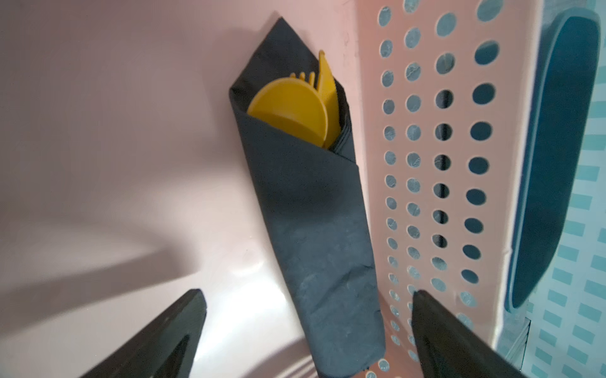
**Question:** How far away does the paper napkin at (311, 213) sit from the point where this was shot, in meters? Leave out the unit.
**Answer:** 0.109

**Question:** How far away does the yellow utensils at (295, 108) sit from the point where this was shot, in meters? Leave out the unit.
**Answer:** 0.096

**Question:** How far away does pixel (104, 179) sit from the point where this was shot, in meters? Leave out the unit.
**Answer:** 0.081

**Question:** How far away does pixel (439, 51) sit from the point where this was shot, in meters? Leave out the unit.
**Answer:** 0.099

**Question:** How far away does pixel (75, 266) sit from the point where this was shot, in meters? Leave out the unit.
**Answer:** 0.082

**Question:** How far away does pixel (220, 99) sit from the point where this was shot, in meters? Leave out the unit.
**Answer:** 0.098

